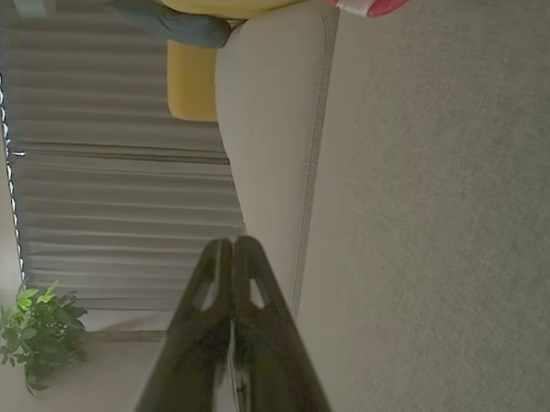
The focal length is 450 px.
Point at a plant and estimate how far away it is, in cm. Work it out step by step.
Position in the image: (41, 329)
Opposite edges: (3, 360), (76, 306)
Span in pixels = sqrt((76 - 3)^2 + (360 - 306)^2) = 91 px
Actual span: about 67.6 cm
Distance from the camera = focal length * actual span / span in pixels = 450 * 67.6 / 91 = 334.3 cm
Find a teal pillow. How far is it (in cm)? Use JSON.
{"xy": [202, 30], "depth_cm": 179.1}
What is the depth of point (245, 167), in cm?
108.2
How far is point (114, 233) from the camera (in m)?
4.19
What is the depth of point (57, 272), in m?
4.30
